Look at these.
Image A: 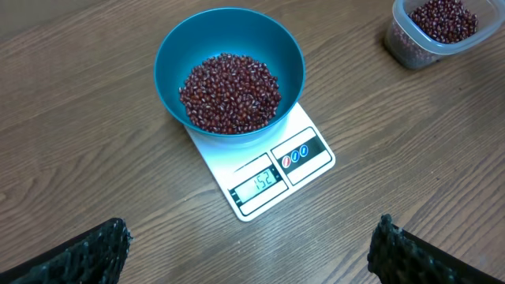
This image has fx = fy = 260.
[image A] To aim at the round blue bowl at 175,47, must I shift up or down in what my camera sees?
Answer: up
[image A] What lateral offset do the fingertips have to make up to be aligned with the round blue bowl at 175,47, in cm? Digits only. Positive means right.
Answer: -9.4
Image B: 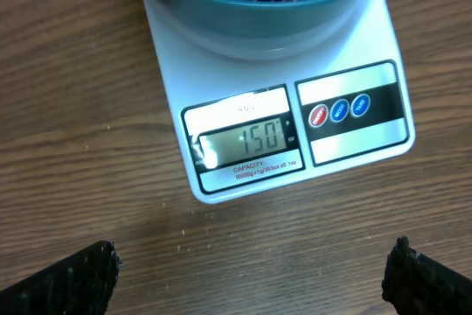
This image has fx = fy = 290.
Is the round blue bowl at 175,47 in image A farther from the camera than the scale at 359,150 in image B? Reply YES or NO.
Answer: YES
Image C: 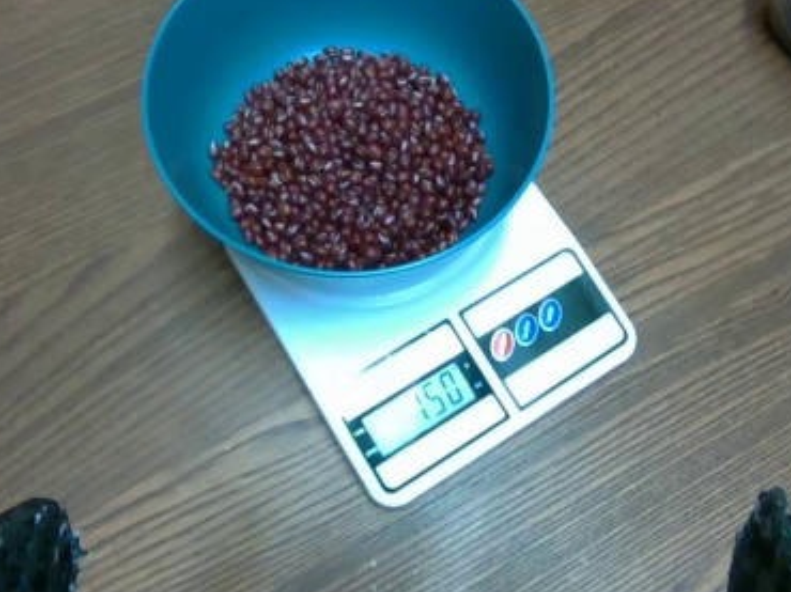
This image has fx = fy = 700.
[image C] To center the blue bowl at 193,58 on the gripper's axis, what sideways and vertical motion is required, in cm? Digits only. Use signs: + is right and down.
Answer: [-9.8, -3.1]
